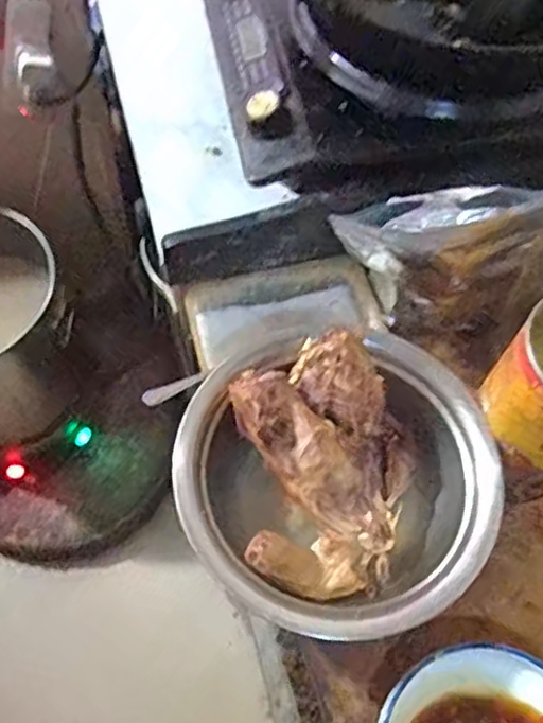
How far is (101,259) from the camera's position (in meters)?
1.272

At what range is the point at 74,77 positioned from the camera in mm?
1076

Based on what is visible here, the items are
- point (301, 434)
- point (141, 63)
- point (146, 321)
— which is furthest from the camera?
point (146, 321)

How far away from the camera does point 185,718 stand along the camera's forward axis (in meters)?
1.368

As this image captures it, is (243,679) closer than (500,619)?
No

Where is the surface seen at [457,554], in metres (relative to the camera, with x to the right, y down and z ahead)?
(0.137, 0.143, 0.521)

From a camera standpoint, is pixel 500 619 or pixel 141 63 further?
pixel 141 63

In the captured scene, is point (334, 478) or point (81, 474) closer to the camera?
point (334, 478)

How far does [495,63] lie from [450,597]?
1.464ft

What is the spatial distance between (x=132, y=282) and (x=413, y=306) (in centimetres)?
75.3

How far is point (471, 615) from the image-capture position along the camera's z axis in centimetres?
58.0

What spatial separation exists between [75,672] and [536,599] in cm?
108.2

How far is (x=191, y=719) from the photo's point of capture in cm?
136.6

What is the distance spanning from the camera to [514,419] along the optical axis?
1.720ft

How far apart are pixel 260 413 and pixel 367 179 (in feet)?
0.741

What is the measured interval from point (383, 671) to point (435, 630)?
0.056 m

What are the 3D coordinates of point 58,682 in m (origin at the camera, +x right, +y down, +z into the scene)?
(-0.413, 0.624, 1.375)

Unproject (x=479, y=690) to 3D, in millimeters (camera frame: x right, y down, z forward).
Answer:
(156, 247, 527)

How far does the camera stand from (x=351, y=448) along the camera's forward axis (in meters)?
0.555

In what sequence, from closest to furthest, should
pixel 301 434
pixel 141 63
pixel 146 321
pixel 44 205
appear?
pixel 301 434 → pixel 141 63 → pixel 44 205 → pixel 146 321

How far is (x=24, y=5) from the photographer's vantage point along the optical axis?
993 mm

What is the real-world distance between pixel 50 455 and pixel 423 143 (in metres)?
1.007

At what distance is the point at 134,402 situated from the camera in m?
1.378
